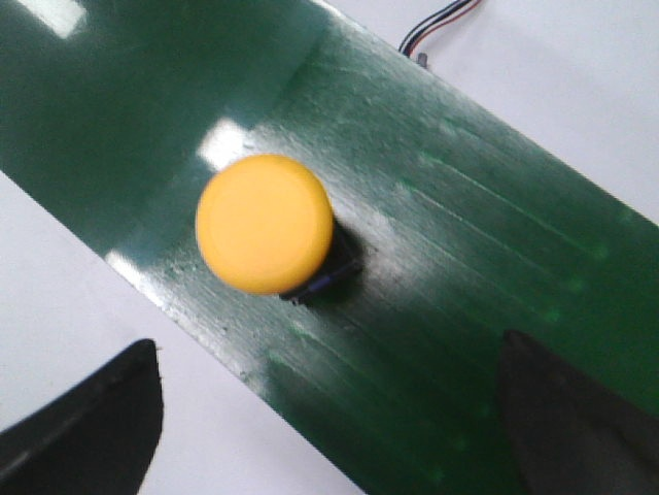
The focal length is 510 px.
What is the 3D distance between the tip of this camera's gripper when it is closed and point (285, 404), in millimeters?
98

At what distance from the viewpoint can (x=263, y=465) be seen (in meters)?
0.27

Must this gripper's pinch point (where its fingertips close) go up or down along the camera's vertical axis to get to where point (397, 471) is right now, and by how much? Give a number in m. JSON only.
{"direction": "down", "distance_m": 0.059}

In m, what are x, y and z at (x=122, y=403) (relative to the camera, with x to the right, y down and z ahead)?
(-0.037, 0.031, 0.094)

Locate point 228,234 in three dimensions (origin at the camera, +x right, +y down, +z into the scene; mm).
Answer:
(-25, 0, 130)

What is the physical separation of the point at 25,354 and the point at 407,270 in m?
0.23

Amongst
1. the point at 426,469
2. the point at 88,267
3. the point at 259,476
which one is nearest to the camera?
the point at 426,469

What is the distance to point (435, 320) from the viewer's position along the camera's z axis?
20.2cm

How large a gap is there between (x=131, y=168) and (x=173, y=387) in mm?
128

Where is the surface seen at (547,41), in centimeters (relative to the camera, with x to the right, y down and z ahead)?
(12.1, -10.6, 28.0)

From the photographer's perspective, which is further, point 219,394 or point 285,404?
point 219,394

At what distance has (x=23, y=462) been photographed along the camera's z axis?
0.223ft

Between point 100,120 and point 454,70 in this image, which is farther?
point 454,70

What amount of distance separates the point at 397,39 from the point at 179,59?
0.13m

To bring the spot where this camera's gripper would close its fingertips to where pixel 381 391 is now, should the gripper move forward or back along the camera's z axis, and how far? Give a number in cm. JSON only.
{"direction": "forward", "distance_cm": 8.5}

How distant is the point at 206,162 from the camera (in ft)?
0.73

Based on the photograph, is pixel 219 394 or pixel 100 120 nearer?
pixel 100 120

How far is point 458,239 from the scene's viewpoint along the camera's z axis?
0.671 feet

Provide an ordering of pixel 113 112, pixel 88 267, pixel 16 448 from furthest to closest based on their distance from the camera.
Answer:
pixel 88 267 → pixel 113 112 → pixel 16 448

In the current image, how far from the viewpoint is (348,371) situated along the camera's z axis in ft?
0.67

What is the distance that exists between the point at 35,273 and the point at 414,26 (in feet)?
0.86

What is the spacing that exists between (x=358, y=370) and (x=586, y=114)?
0.608ft

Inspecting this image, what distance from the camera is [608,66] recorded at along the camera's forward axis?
27.4 centimetres

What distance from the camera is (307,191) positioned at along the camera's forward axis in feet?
0.42

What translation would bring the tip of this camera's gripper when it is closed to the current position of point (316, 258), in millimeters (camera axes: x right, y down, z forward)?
(-5, -26, 12)

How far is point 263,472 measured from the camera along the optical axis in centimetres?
27.1

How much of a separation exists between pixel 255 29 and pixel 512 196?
13.2 centimetres
